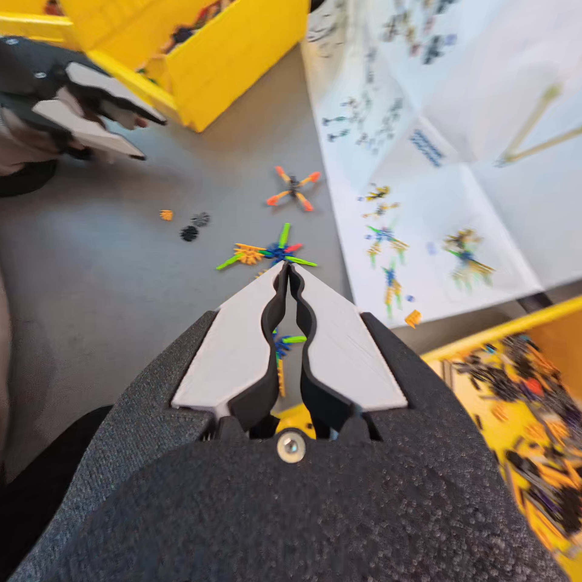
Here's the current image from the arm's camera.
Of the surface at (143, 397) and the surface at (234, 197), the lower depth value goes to the surface at (143, 397).
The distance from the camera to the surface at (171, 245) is 12.7 in.
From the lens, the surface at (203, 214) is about 13.0 in away.
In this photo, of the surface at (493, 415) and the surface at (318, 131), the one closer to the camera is the surface at (493, 415).
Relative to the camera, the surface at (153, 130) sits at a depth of 15.0 in.
